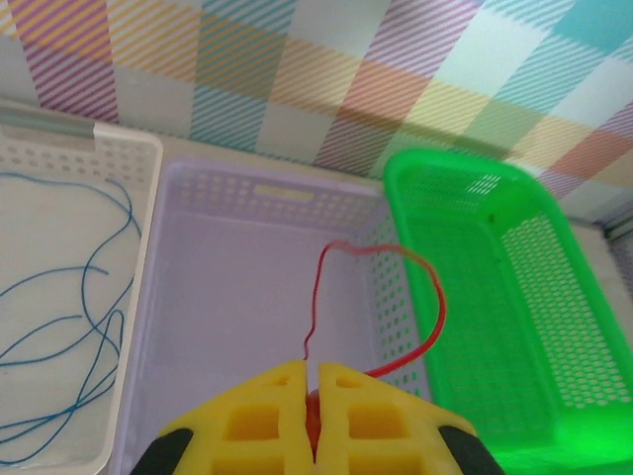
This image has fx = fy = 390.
(1) What distance is the surface at x=422, y=303 from the camera at? Use centimeters.
Solution: 37.2 cm or so.
(2) I want to know how far the surface at x=341, y=436 is from the camera. Use centimeters.
Solution: About 6.2 cm from the camera.
(3) The surface at x=357, y=146 is how far from the camera? Use centimeters.
Solution: Maybe 54.5 cm.
(4) Measure how far the surface at x=341, y=436 and the surface at x=422, y=303 are from each other. Use centimeters.
Solution: Straight line: 32.9 cm.
(5) I need the actual distance from the surface at x=397, y=401 to the surface at x=416, y=28, not the on-screen one. Use centimeters.
Solution: My estimate is 42.1 cm.
(6) Less than 22 cm between the lens and the surface at x=180, y=111?
Solution: No
(7) How far does the surface at x=472, y=409 lie from the point of view of this shot? Use centimeters.
Solution: 43.5 cm or so.
(8) Give the 3D distance separating the surface at x=472, y=409 and the surface at x=357, y=146. Use centimeters.
Solution: Somewhere around 35.9 cm.
